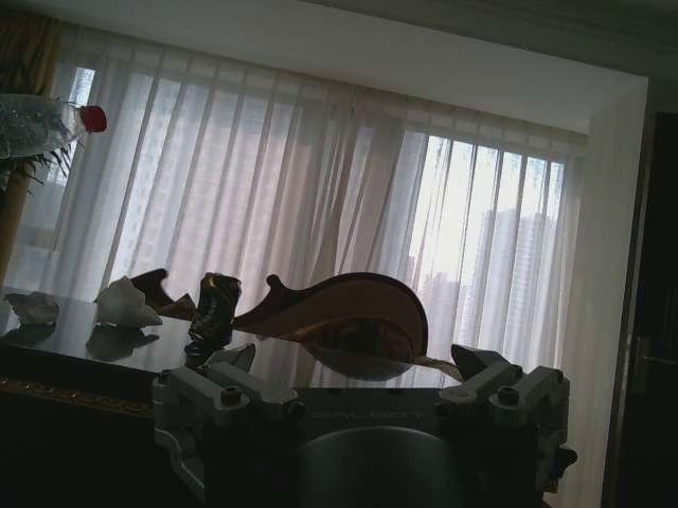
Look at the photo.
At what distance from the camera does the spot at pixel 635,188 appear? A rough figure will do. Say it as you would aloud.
six feet
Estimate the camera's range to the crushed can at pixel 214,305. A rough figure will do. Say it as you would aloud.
two feet
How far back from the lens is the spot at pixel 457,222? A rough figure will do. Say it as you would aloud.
nine feet
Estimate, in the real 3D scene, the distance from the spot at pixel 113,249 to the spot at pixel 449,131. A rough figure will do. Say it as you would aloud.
eight feet
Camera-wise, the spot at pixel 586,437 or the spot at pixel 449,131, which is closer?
the spot at pixel 586,437
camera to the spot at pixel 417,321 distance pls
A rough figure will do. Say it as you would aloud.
seven feet
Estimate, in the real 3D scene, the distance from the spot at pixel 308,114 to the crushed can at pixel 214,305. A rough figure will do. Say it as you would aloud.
eight feet
